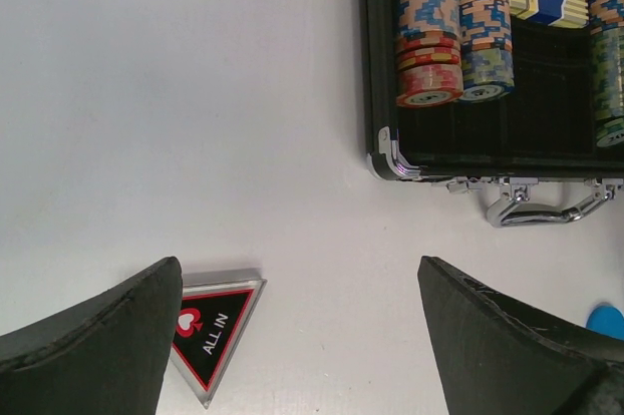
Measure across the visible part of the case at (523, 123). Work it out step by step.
Physical span ≈ 14.8 cm
Edges: (523, 20), (523, 224)
Apparent span = 224 - 20 = 204 px
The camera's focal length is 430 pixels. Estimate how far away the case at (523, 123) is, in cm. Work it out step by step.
Depth = focal length · physical span / apparent span = 430 · 14.8 / 204 = 31.2 cm
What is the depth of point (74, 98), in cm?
20.2
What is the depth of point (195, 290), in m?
0.217
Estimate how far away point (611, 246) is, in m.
0.374
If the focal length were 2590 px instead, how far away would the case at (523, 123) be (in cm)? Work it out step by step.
Depth = focal length · physical span / apparent span = 2590 · 14.8 / 204 = 187.9 cm
